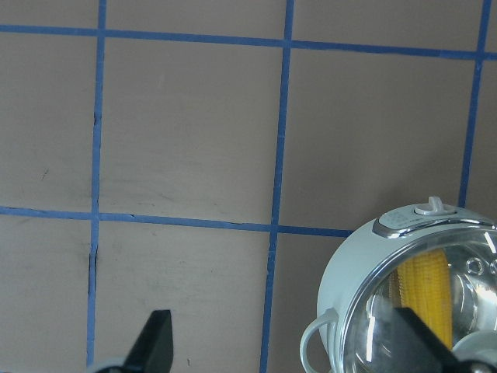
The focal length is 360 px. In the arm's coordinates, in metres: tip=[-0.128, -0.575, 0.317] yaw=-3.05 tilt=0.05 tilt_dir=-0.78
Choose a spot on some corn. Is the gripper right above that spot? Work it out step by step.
Corn: pixel (423, 275)
Going straight down, the gripper lands at: (268, 216)
Offset right in the picture ~ 0.161 m
Offset up in the picture ~ -0.050 m
Picture right, in the arm's axes = (cos(yaw), sin(yaw)) = (cos(-3.05), sin(-3.05)) = (-0.996, -0.091)
Picture up, in the arm's axes = (-sin(yaw), cos(yaw)) = (0.091, -0.996)
Move = offset right * picture right + offset up * picture up = 0.161 * (-0.996, -0.091) + (-0.050) * (0.091, -0.996) = (-0.165, 0.035) m
Target = tip + move = (-0.128, -0.575) + (-0.165, 0.035) = (-0.293, -0.540) m
Distance to move = sqrt((-0.165)**2 + 0.035**2) = 0.169 m
Lined up (within 0.02 m)? 0.169 >= 0.02, so no
